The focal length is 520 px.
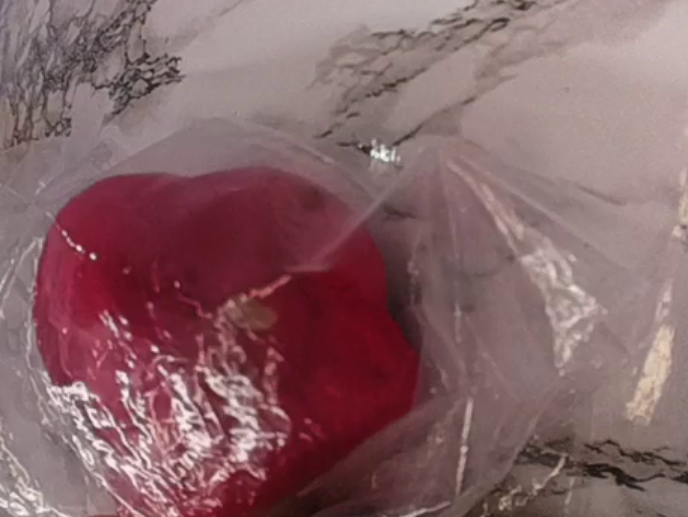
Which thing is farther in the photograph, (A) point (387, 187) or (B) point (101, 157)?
(B) point (101, 157)

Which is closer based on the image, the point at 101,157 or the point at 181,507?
the point at 181,507

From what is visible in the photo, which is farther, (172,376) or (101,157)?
(101,157)

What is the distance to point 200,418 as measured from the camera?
0.252ft

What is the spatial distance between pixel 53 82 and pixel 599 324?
342mm

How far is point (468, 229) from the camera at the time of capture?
10.5cm

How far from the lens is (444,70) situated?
4.30 inches

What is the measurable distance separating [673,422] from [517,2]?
88mm

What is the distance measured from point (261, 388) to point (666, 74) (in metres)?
0.089

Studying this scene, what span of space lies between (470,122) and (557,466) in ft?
0.235

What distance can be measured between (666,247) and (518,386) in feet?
0.126

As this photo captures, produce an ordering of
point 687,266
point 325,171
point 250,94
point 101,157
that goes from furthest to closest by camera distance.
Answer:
point 101,157 > point 250,94 > point 325,171 > point 687,266

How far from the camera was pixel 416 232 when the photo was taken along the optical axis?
11.3 cm

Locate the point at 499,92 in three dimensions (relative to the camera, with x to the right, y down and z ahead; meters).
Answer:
(0.032, -0.034, 0.101)

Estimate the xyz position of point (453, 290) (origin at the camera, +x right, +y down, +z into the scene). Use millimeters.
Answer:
(23, 7, 106)

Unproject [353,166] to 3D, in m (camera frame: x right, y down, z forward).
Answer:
(0.002, -0.022, 0.125)

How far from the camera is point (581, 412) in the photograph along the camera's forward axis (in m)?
0.087

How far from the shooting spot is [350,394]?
81 millimetres

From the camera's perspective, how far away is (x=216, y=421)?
77 mm

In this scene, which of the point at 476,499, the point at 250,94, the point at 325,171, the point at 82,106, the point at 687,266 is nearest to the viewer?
the point at 687,266

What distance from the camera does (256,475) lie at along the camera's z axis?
7.5 cm

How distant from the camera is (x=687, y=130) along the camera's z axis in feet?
0.250

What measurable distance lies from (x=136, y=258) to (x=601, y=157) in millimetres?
85
